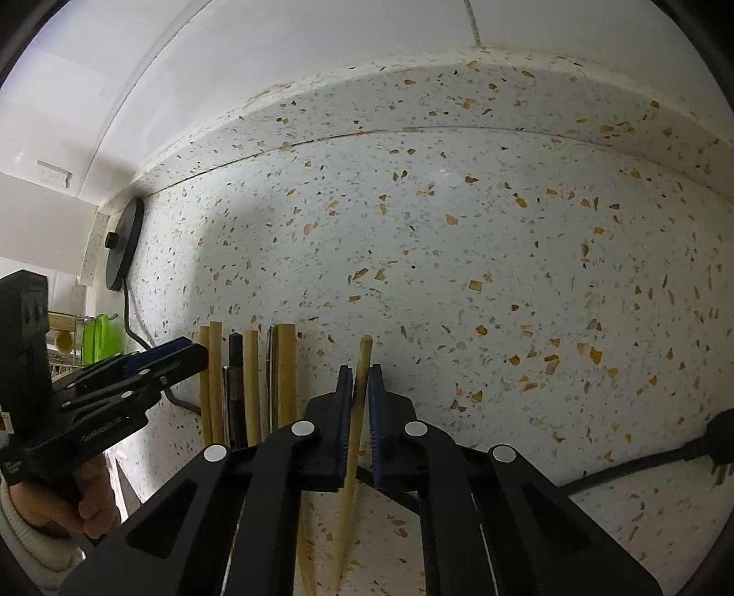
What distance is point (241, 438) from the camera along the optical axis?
148 mm

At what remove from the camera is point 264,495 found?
5.2 cm

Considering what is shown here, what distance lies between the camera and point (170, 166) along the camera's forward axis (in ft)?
0.750

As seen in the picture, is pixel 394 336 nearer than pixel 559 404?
No

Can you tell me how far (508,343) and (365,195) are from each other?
105mm

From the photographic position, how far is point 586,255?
0.311ft

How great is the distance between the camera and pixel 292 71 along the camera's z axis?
0.119 m

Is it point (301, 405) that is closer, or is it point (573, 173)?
point (573, 173)

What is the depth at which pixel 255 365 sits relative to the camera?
0.498 ft

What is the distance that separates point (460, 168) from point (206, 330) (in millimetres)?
181

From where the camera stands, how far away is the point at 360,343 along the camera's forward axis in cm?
12.6

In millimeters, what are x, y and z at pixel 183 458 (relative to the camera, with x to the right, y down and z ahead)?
(-166, 140, 197)

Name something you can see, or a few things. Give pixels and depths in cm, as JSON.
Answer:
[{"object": "speckled counter", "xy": [458, 257], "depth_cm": 12.2}]

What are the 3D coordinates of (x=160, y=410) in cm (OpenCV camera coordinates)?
(-20.5, 10.5, 22.2)

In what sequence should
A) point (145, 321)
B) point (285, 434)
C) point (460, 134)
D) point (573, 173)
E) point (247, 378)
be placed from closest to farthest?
1. point (285, 434)
2. point (573, 173)
3. point (460, 134)
4. point (247, 378)
5. point (145, 321)

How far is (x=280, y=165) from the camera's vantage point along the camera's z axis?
0.607 feet

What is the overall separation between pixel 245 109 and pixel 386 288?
6.19 inches

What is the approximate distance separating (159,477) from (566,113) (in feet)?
1.516
